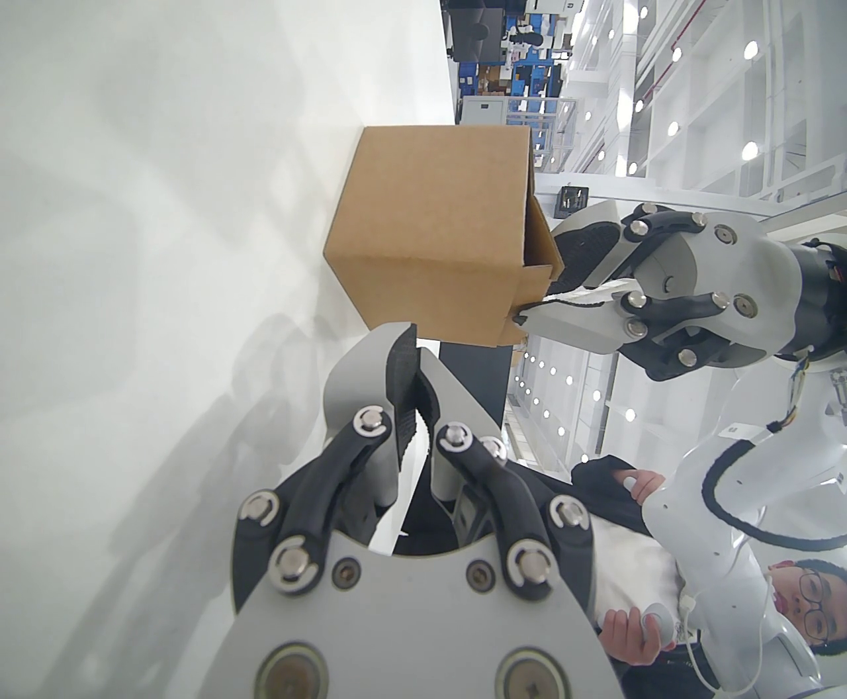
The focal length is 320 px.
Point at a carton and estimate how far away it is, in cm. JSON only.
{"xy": [431, 231], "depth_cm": 12.8}
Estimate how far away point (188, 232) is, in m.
0.068
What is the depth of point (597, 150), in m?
5.763
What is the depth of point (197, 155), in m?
0.067
